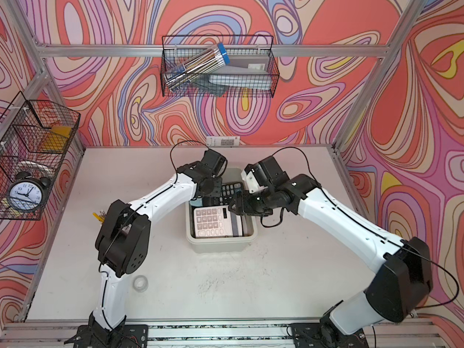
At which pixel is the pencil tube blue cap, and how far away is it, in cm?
(216, 57), 79.1 cm
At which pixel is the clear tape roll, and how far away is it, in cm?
(140, 282), 84.9 cm
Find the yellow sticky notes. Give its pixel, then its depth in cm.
(56, 140), 79.9 cm
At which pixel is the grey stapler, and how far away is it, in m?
(248, 77), 0.898 m
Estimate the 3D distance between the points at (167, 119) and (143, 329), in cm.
77.9
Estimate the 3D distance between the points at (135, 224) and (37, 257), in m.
0.650
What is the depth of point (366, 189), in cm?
106.7
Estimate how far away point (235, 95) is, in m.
1.080
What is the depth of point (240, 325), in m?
0.779
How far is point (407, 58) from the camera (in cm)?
85.7
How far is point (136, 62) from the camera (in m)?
0.968
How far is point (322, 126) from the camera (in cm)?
119.3
